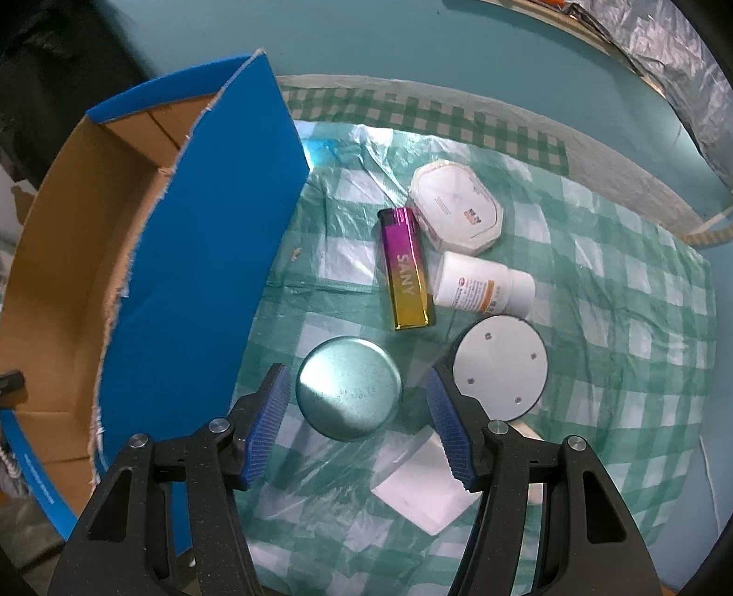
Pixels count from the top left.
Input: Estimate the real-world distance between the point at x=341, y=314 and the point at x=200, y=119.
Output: Approx. 135 millimetres.
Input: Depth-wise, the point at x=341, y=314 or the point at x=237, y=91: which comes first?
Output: The point at x=237, y=91.
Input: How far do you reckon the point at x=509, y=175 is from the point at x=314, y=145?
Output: Approx. 161 millimetres.
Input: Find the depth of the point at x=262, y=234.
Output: Approx. 164 millimetres.
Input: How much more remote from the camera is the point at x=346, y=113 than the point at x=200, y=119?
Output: Approx. 540 millimetres.
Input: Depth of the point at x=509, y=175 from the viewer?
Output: Approx. 195 millimetres.
